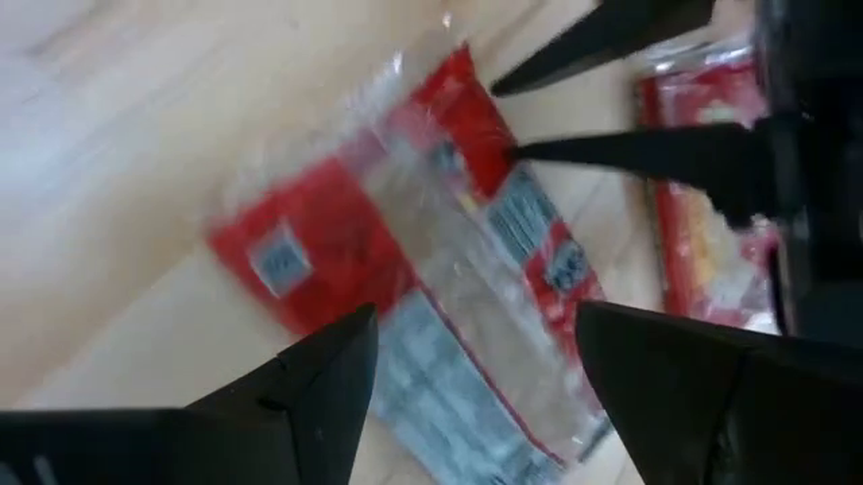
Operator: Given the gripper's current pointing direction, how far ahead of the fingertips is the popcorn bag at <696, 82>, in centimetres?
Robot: About 15.7 centimeters.
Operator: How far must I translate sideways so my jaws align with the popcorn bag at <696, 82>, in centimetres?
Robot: Right 13.2 centimeters.
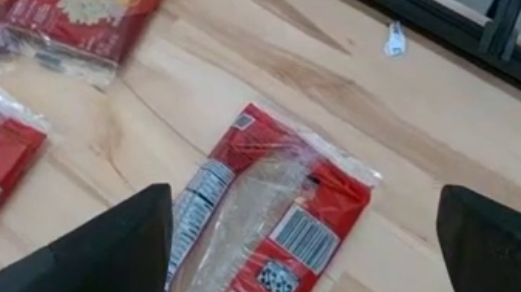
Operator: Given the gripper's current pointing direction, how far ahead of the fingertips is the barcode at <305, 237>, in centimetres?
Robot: About 17.4 centimeters.
